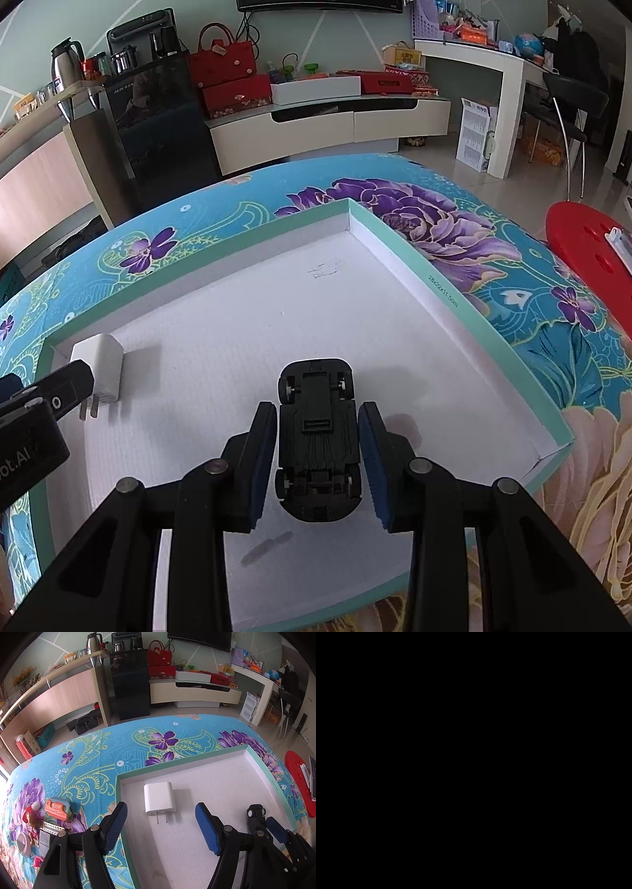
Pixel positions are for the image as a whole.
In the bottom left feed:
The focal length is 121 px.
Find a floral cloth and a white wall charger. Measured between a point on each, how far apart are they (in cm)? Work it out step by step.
Floral cloth: at (128, 743), depth ~ 26.4 cm
White wall charger: at (159, 799), depth ~ 16.2 cm
Gap in the image plane ~ 12.5 cm
Depth gap = 26.4 - 16.2 = 10.2 cm
Total distance = sqrt(gap in the image plane**2 + depth gap**2) = sqrt(12.5**2 + 10.2**2) = 16.1 cm
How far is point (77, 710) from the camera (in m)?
1.100
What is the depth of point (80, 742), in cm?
27.0
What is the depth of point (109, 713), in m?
1.004
